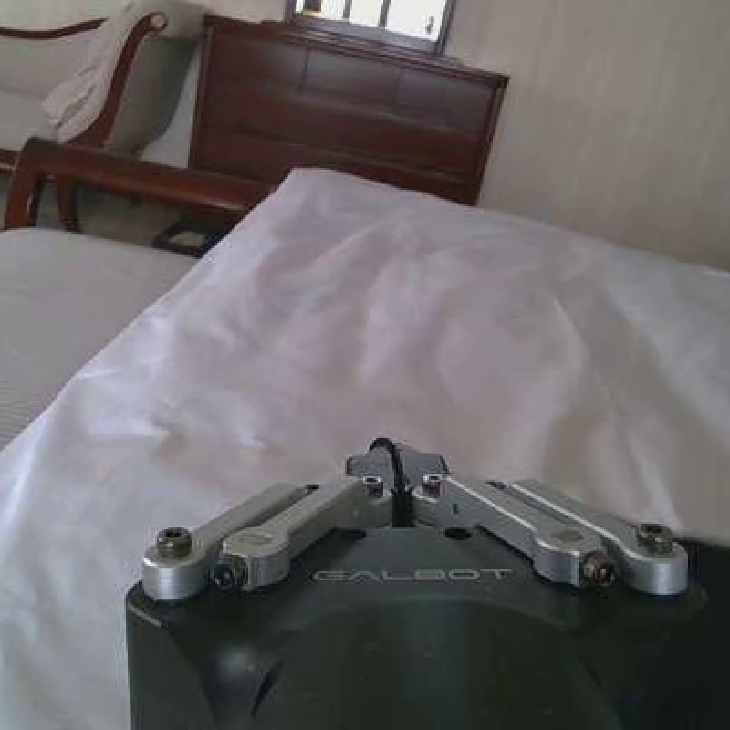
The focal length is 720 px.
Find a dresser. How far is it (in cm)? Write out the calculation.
Pixel: (294, 95)
Endpoints: (200, 88), (489, 143)
Span in the image = √((489 - 200)² + (143 - 88)²) = 294 px
Real span ≈ 112.6 cm
Depth = focal length × real span / span in the image = 720 × 112.6 / 294 = 275.8 cm
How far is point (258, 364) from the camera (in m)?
0.576
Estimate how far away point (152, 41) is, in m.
2.528
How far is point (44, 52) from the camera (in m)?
3.055
